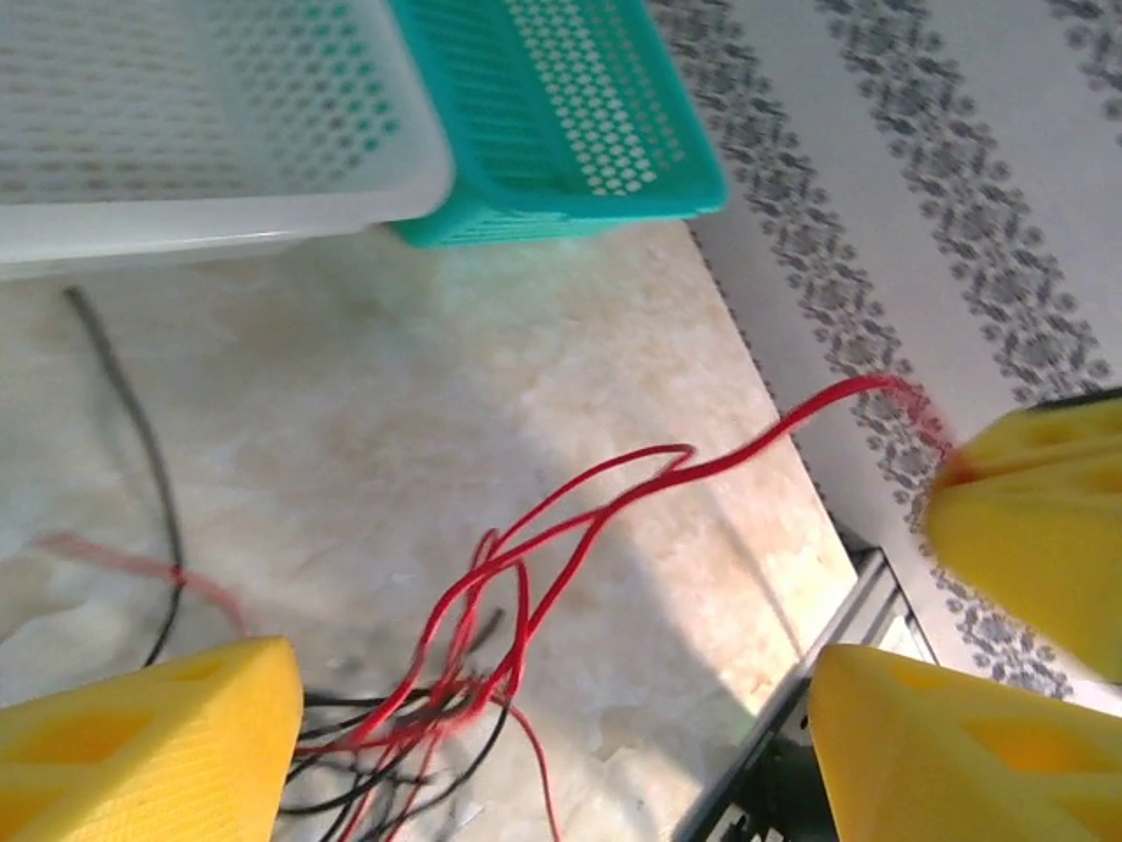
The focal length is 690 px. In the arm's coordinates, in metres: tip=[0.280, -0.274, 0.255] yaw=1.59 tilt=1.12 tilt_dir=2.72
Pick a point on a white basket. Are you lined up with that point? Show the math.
White basket: at (169, 123)
Going straight down, the gripper lands at: (126, 746)
Offset right in the image ~ -0.060 m (measured in the arm's xy plane; from this camera angle, the point appears right of the landing spot)
Offset up in the image ~ 0.279 m
Image right, in the arm's axes = (cos(yaw), sin(yaw)) = (cos(1.59), sin(1.59)) = (-0.019, 1.000)
Image up, in the arm's axes = (-sin(yaw), cos(yaw)) = (-1.000, -0.019)
Move = offset right * image right + offset up * image up = -0.060 * (-0.019, 1.000) + 0.279 * (-1.000, -0.019) = (-0.278, -0.065) m
Target = tip + move = (0.280, -0.274) + (-0.278, -0.065) = (0.002, -0.339) m
Distance to move = sqrt((-0.278)**2 + (-0.065)**2) = 0.285 m
Lined up (within 0.02 m)? 0.285 >= 0.02, so no
